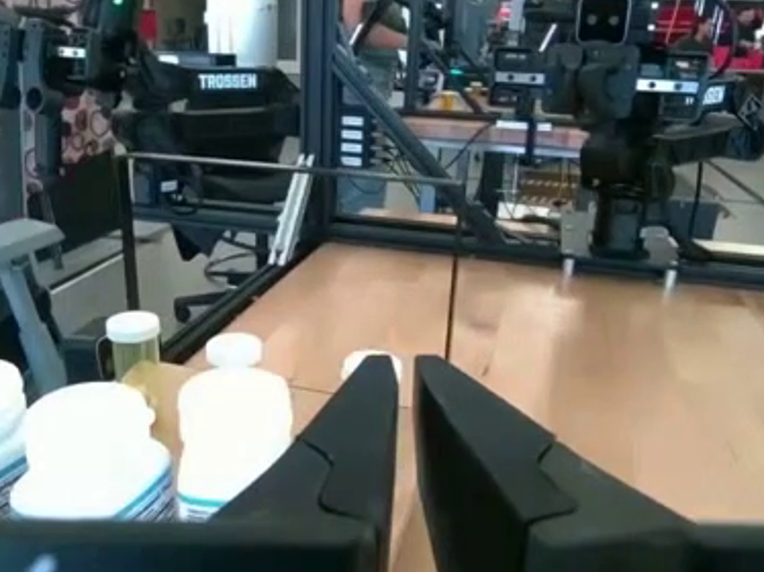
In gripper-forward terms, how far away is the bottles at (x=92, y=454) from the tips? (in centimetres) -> 8.7 cm.
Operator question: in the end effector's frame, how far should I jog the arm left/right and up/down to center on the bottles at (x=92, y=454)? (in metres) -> Left 0.091 m, down 0.075 m.
